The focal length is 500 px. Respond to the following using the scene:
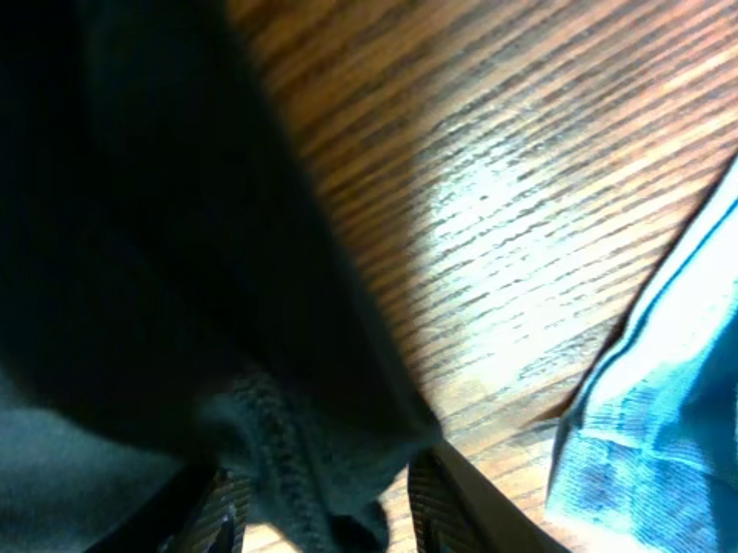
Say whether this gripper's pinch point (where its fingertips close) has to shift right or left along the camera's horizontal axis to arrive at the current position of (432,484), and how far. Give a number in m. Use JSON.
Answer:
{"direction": "right", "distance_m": 0.018}

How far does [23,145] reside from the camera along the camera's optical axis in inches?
2.33

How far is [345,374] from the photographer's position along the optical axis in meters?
0.09

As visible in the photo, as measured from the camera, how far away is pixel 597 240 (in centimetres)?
7.8

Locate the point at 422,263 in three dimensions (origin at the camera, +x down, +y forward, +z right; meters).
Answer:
(-0.002, 0.078, 0.008)

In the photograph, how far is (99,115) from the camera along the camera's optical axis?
5.8 centimetres

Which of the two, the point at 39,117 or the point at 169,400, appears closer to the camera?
the point at 39,117

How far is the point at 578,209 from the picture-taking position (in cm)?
7.5

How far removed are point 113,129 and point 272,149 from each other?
0.02 m

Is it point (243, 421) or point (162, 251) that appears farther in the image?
point (243, 421)

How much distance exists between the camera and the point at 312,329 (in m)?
0.08

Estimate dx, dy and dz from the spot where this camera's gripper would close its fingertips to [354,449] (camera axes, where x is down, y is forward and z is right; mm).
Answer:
(0, 6, 5)

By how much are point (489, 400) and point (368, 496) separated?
3.7 centimetres

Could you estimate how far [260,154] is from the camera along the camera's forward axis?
64 mm

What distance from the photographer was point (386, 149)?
0.07 metres

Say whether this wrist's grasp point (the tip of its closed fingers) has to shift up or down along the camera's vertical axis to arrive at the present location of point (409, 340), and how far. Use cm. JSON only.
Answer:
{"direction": "up", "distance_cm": 2.3}

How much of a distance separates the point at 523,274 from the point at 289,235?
0.123 feet

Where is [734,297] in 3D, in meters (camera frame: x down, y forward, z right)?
(0.003, 0.082, 0.056)

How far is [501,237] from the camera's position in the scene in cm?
7.6

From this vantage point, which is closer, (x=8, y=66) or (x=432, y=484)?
(x=8, y=66)

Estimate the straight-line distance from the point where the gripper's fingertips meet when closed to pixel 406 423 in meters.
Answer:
0.02

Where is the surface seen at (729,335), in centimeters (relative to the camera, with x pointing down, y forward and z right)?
(1.0, 8.6, 5.8)

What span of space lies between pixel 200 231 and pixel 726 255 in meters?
0.08
